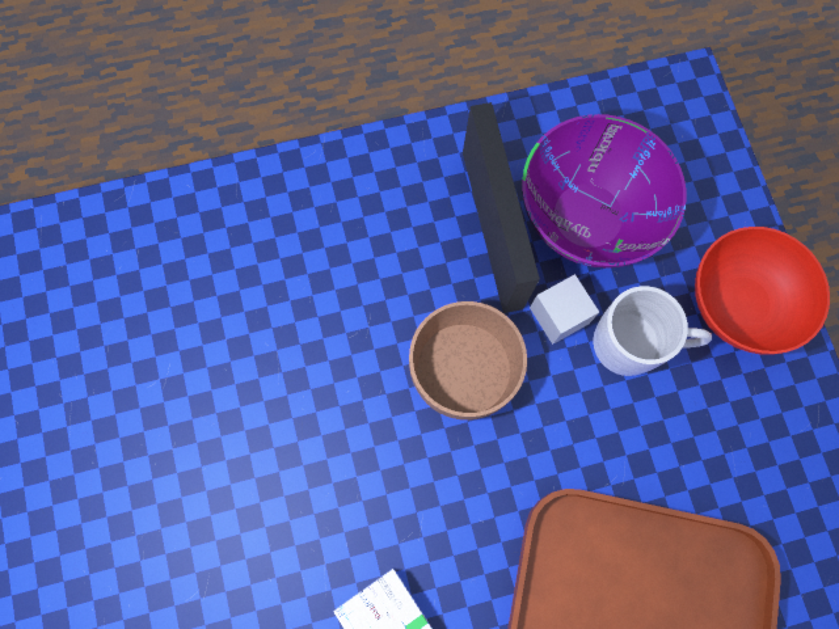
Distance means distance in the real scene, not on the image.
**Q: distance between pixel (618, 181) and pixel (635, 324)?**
roughly 18 cm

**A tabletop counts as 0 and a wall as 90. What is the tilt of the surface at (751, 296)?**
roughly 0°

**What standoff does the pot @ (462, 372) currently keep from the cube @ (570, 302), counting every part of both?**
roughly 4 cm

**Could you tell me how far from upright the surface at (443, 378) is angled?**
roughly 90°

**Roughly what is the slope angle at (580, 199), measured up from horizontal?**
roughly 0°

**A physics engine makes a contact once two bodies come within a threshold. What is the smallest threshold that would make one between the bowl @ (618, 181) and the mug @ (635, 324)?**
roughly 3 cm

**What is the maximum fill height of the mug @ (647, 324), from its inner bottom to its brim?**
roughly 8 cm

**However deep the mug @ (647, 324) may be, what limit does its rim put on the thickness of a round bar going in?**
roughly 8 cm

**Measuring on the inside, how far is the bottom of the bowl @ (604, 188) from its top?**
roughly 8 cm

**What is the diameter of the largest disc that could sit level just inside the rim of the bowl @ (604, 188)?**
roughly 18 cm

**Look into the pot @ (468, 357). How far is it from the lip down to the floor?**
roughly 6 cm

